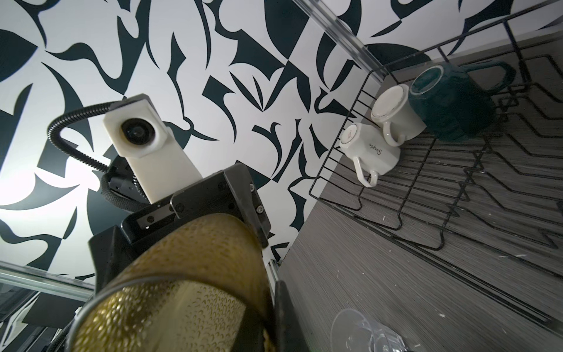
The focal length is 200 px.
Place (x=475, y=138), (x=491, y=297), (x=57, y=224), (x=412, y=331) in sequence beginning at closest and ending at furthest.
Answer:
(x=491, y=297)
(x=412, y=331)
(x=475, y=138)
(x=57, y=224)

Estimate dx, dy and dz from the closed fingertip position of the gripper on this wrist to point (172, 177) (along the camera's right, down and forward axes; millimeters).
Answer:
(-91, -51, 77)

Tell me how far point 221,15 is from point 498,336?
0.756 metres

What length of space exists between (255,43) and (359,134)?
38.4 centimetres

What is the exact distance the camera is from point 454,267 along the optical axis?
282mm

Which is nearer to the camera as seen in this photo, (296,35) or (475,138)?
(475,138)

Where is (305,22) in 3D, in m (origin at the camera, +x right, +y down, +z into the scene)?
(0.102, -0.419, 0.570)

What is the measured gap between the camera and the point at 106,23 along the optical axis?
468 mm

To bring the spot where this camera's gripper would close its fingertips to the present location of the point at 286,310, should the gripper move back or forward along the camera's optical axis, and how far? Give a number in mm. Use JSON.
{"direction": "back", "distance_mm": 18}

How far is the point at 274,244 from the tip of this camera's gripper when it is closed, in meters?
0.643

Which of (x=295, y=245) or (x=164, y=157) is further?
(x=295, y=245)

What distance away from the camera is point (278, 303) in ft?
0.259

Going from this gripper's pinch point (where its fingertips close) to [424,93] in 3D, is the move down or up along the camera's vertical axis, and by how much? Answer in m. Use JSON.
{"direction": "up", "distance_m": 0.168}

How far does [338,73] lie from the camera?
2.060 ft

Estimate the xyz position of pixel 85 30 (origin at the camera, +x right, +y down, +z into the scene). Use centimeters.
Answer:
(-43.7, -32.4, 46.3)

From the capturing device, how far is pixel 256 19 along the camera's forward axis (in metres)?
0.539

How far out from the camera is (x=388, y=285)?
360 mm

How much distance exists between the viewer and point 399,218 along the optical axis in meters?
0.386

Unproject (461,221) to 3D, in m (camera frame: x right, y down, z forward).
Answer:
(0.297, 0.063, 0.306)

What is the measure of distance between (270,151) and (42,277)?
2.416 feet

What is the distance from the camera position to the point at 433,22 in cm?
43.2

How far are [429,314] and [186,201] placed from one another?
37.8 centimetres

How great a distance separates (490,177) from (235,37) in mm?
608

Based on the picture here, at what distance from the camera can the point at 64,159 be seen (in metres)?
0.507

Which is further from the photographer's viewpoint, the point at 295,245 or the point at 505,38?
the point at 295,245

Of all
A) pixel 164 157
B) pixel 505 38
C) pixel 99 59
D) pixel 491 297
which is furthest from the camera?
pixel 99 59

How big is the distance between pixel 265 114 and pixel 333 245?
0.399 m
